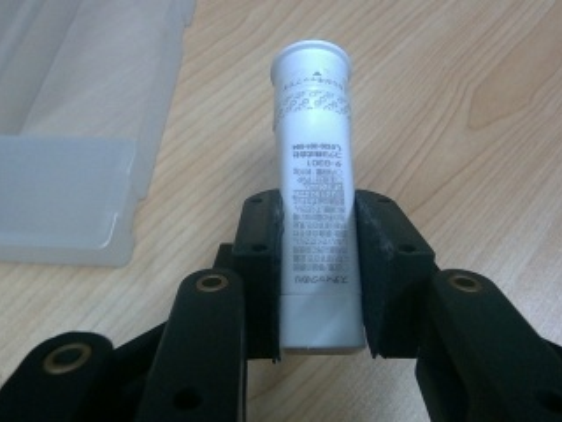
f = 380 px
Can you see whether the tube or the box is farther from the camera?
=> The box
How wide is the tube from the gripper's point of view?
=> 1.9cm
